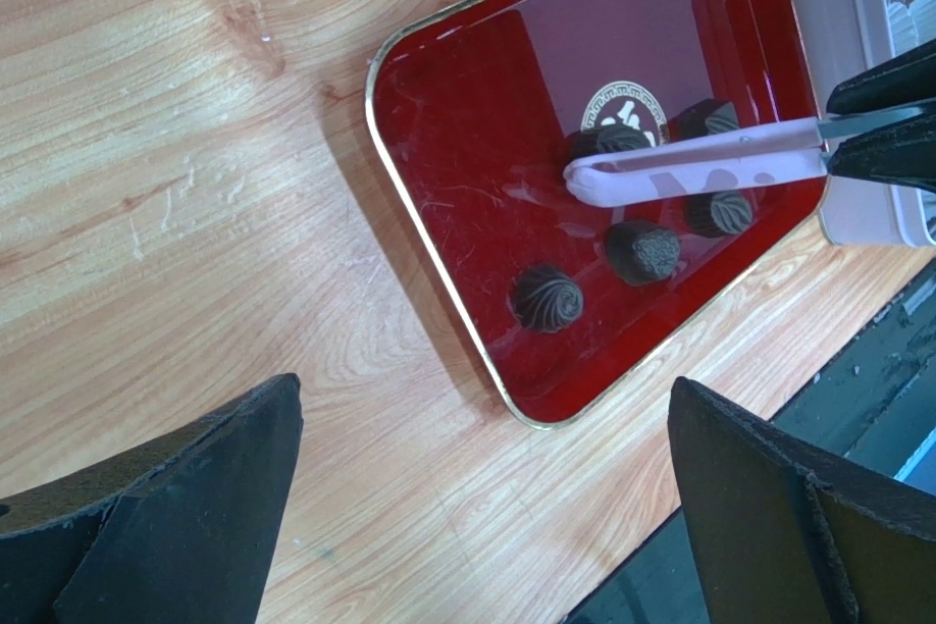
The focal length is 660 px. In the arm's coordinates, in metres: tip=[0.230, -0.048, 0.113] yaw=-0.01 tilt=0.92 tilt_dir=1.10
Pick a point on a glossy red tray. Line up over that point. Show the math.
Glossy red tray: pixel (643, 29)
Where the gripper would land: (334, 343)
Error right in the picture: about 0.145 m
Error up in the picture: about 0.138 m
Picture right, in the arm's axes = (cos(yaw), sin(yaw)) = (cos(-0.01), sin(-0.01)) = (1.000, -0.010)
Picture up, in the arm's axes = (-sin(yaw), cos(yaw)) = (0.010, 1.000)
Move = error right * picture right + error up * picture up = 0.145 * (1.000, -0.010) + 0.138 * (0.010, 1.000) = (0.146, 0.137) m
Target = tip + move = (0.230, -0.048) + (0.146, 0.137) = (0.376, 0.089) m
Distance to move = sqrt(0.146^2 + 0.137^2) = 0.200 m
Lined up to begin with (within 0.02 m)? 0.200 >= 0.02, so no
